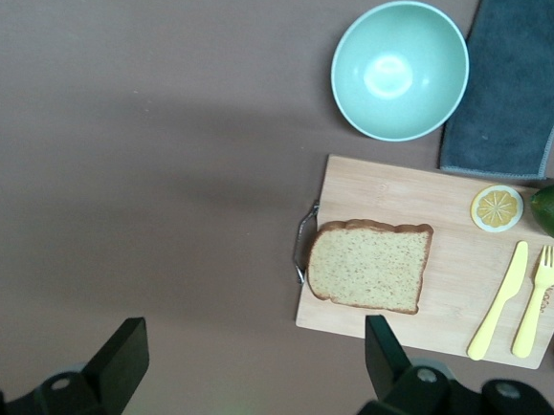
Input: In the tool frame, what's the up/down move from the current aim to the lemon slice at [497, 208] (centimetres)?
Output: The lemon slice at [497, 208] is 0.3 cm up.
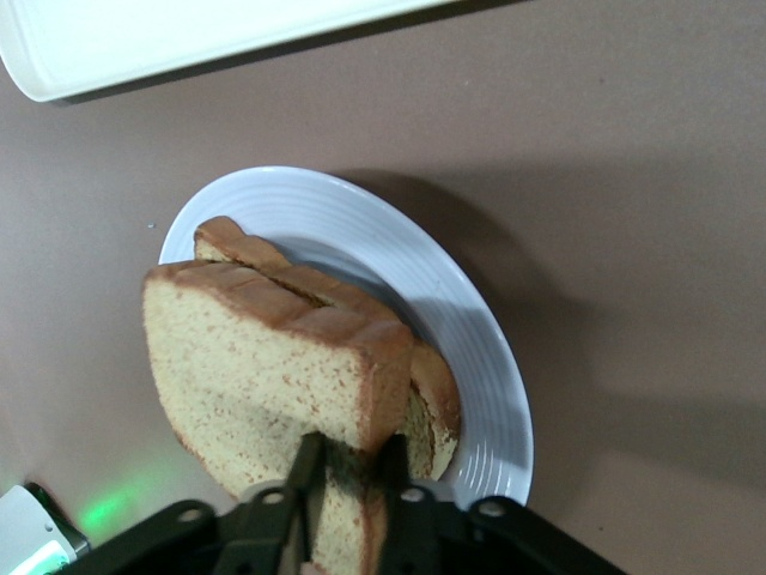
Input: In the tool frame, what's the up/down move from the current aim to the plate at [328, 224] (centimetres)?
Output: The plate at [328, 224] is 8.3 cm up.
